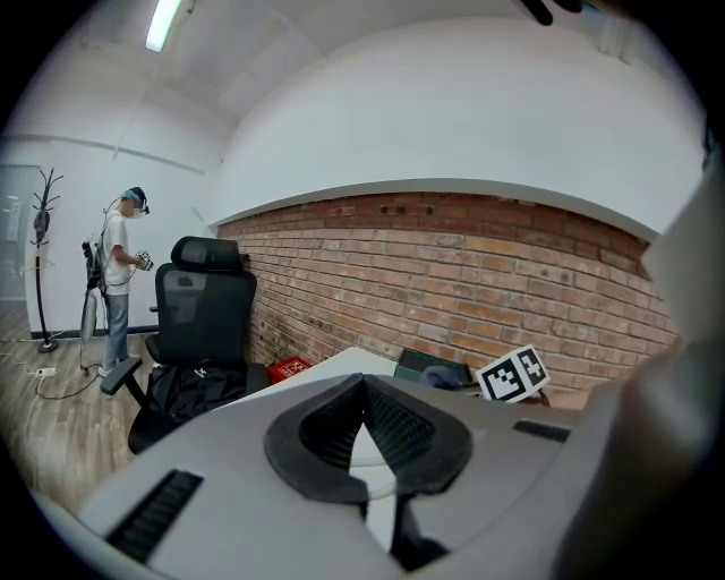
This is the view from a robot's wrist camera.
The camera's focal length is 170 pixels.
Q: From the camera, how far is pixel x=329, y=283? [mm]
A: Pixel x=329, y=283 sits about 860 millimeters away.
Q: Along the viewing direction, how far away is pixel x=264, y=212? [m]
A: I'd estimate 1.211 meters.
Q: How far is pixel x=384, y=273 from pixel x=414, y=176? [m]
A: I'd say 0.389 meters.
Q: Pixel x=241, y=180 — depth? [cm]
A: I'd say 122.3 centimeters.
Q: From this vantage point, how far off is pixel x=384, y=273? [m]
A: Its depth is about 0.714 meters.
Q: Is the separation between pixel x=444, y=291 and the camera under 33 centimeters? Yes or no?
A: No
